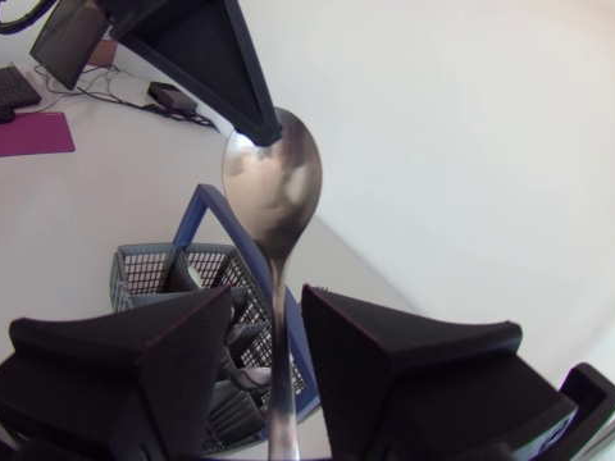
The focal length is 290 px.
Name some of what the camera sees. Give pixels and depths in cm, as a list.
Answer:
- spoon (270, 186): 11.7 cm

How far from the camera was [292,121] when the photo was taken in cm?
11.8

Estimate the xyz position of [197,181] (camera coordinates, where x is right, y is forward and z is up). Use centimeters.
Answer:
(-26.3, 66.3, 11.9)

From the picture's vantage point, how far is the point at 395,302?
2.276 ft

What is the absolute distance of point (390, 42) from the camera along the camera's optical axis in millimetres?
635

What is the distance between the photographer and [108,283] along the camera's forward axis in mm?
329

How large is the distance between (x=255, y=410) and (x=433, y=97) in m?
0.717

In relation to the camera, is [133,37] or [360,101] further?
[360,101]

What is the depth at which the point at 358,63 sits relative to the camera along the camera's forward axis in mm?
696

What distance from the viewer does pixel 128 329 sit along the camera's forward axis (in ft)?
0.154

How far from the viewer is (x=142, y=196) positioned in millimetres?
509

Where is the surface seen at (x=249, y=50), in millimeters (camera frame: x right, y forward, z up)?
(-20, 93, 68)

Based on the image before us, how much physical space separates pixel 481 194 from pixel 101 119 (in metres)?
1.034

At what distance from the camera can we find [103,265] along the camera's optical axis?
34.3cm

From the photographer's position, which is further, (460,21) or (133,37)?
(460,21)

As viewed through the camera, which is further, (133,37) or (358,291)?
(358,291)

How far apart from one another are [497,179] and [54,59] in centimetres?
138.1

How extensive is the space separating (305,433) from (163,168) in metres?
0.624
